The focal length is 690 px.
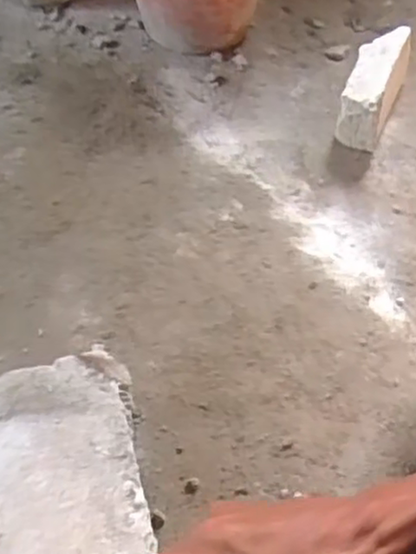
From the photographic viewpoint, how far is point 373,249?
0.84 m

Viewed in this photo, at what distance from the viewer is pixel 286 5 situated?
1.12 m

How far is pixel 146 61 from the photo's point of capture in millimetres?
1044

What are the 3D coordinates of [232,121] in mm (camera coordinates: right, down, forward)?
(36, -215, 965)

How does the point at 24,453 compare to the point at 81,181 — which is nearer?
the point at 24,453

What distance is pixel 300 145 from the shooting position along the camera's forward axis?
0.94m

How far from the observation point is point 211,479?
2.211 ft

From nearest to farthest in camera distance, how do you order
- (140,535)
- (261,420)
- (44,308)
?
1. (140,535)
2. (261,420)
3. (44,308)

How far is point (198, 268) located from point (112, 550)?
36.0cm

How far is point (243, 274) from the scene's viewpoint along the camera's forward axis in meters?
0.82

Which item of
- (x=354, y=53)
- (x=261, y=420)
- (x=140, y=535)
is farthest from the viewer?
(x=354, y=53)

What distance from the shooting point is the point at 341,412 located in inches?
28.08

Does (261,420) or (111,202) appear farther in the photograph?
(111,202)

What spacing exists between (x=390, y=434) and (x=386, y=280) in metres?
0.20

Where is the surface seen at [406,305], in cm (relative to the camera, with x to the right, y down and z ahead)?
(23.4, 3.5, 79.7)

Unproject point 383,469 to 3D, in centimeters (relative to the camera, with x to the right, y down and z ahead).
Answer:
(17.7, 19.4, 67.6)

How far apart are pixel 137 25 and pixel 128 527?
31.70 inches

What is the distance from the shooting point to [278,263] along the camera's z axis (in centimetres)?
83.1

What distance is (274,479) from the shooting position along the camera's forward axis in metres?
0.67

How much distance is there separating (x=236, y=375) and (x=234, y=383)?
1.1cm

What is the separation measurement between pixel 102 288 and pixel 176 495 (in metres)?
0.26

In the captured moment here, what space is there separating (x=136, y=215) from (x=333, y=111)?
0.34 metres

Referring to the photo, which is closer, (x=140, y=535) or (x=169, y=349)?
(x=140, y=535)
